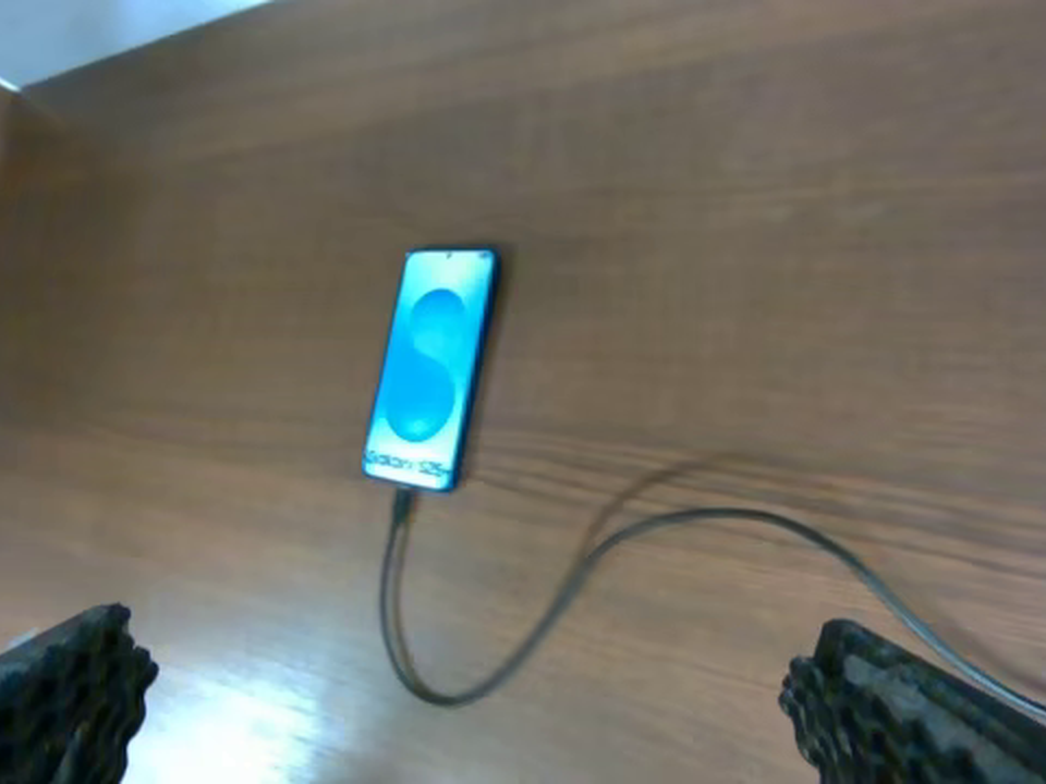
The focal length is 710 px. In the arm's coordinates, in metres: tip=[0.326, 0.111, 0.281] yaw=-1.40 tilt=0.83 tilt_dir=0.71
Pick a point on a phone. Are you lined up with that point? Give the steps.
Phone: at (419, 425)
Going straight down, the gripper lands at: (778, 598)
Error right in the image ≈ -0.206 m
Error up in the image ≈ 0.105 m
Image right, in the arm's axes = (cos(yaw), sin(yaw)) = (cos(-1.40), sin(-1.40)) = (0.170, -0.985)
Image up, in the arm's axes = (-sin(yaw), cos(yaw)) = (0.985, 0.170)
Move = error right * image right + error up * image up = -0.206 * (0.170, -0.985) + 0.105 * (0.985, 0.170) = (0.068, 0.221) m
New position = tip + move = (0.326, 0.111) + (0.068, 0.221) = (0.394, 0.332) m
Length of the move = sqrt(0.068^2 + 0.221^2) = 0.231 m
Lined up (within 0.02 m)? 0.231 >= 0.02, so no
